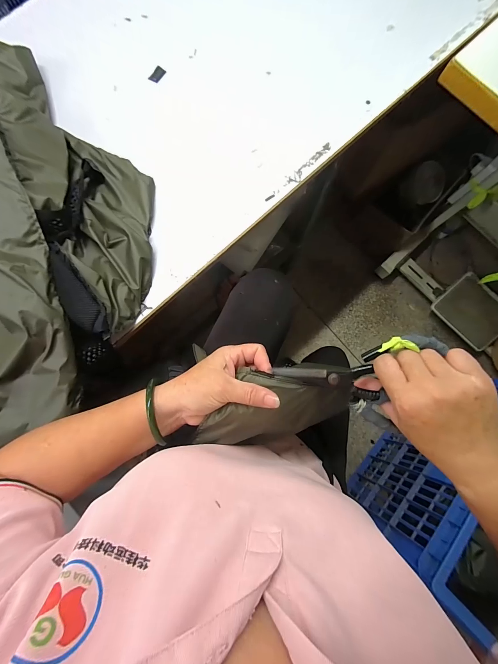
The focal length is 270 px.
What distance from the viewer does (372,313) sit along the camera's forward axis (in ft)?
4.003

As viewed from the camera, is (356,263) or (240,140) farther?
(356,263)

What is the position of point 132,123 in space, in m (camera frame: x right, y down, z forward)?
(-0.208, -0.371, 0.484)

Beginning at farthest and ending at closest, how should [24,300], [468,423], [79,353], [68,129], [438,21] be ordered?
[438,21] > [68,129] > [79,353] > [24,300] > [468,423]

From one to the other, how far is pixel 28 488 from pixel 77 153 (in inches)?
19.89

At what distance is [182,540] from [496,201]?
1.336 metres

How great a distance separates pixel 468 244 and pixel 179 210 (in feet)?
4.484

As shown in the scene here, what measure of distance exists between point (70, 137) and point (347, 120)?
483mm

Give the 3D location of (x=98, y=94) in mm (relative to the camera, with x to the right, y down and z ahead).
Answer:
(-267, -422, 483)

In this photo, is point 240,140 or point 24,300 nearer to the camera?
point 24,300

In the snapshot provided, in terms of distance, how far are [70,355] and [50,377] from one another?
39mm

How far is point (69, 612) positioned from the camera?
15.3cm

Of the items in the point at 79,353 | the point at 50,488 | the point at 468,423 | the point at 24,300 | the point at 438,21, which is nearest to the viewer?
the point at 468,423

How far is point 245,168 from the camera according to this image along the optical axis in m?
0.477

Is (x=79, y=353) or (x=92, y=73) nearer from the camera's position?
(x=79, y=353)

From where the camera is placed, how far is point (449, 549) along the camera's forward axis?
0.580 meters

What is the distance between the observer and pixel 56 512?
0.846ft

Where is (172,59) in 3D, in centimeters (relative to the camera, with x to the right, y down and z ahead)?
(-14.3, -50.9, 50.7)

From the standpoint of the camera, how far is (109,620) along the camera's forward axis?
15.8 cm

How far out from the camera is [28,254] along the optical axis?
13.97 inches

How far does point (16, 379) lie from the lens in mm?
361

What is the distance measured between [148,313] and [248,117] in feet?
1.289

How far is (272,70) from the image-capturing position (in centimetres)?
50.1
